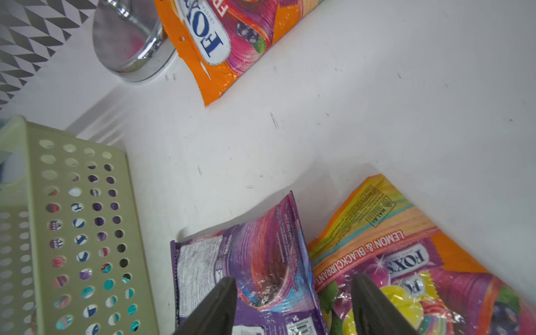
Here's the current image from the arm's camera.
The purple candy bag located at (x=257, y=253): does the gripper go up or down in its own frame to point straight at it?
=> down
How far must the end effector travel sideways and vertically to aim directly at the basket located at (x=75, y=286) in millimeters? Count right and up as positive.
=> (-175, -56)
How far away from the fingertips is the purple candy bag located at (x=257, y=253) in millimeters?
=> 51
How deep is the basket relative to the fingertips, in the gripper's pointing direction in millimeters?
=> 36
